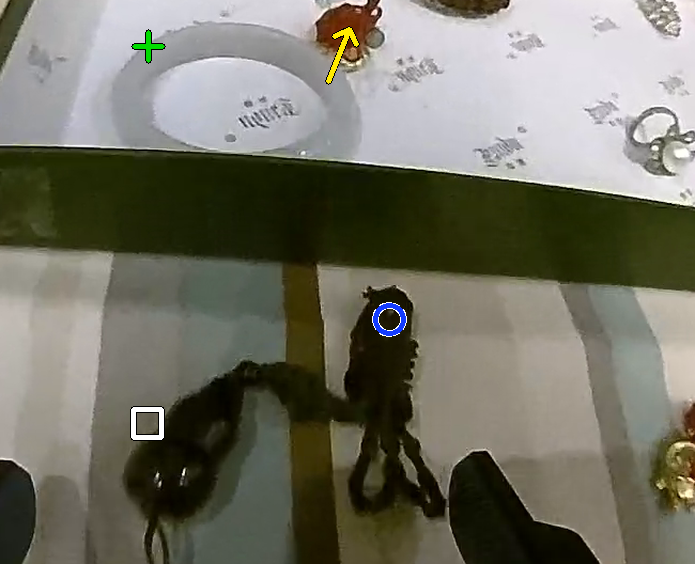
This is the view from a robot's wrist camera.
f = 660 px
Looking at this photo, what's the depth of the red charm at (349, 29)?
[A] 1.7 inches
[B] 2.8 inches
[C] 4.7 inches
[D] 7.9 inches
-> D
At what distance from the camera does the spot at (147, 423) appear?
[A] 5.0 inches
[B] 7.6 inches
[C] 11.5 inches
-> A
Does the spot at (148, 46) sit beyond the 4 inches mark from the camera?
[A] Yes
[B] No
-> A
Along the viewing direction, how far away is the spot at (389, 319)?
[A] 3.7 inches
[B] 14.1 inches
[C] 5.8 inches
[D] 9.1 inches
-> C
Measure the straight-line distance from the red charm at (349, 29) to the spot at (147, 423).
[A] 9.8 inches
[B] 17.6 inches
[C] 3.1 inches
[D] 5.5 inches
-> D
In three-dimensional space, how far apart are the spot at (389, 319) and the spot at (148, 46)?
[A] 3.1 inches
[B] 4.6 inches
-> B
